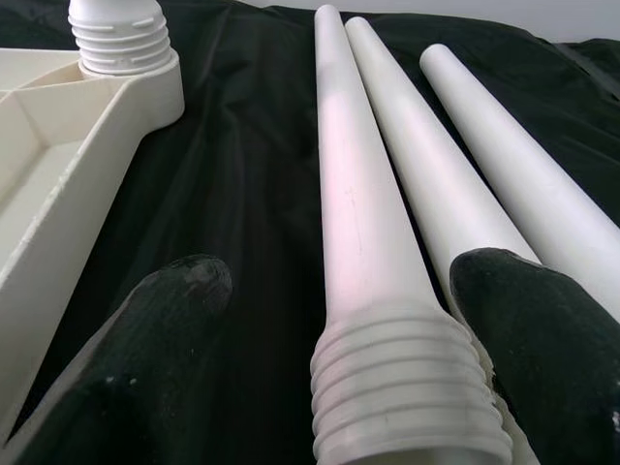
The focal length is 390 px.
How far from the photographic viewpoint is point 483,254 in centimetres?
9.4

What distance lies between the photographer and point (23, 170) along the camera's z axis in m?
0.21

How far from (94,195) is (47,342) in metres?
0.07

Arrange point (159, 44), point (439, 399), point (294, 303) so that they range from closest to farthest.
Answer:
point (439, 399) < point (294, 303) < point (159, 44)

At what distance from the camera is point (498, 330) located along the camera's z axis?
0.08 metres

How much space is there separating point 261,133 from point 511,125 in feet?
0.49

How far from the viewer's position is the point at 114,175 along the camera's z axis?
7.74 inches

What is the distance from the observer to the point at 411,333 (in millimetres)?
100

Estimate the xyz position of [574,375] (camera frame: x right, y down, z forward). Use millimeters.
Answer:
(41, 23, 60)

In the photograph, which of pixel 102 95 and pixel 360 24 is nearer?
pixel 102 95

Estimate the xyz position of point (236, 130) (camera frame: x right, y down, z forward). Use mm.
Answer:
(-47, -61, 248)

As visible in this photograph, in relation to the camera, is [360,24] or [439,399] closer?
[439,399]

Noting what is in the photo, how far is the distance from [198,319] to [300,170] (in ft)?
0.52

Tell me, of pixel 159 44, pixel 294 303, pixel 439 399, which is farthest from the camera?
pixel 159 44

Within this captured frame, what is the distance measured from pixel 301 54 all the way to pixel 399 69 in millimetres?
112

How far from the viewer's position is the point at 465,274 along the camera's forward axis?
9.5 cm

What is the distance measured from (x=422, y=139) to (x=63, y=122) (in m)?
0.20

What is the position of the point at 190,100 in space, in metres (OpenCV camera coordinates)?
(-0.085, -0.090, 0.278)

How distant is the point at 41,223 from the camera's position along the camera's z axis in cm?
13.0

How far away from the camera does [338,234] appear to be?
5.85 inches

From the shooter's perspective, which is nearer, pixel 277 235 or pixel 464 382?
pixel 464 382

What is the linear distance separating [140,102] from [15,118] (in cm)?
6.2

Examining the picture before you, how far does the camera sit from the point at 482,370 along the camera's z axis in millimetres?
99
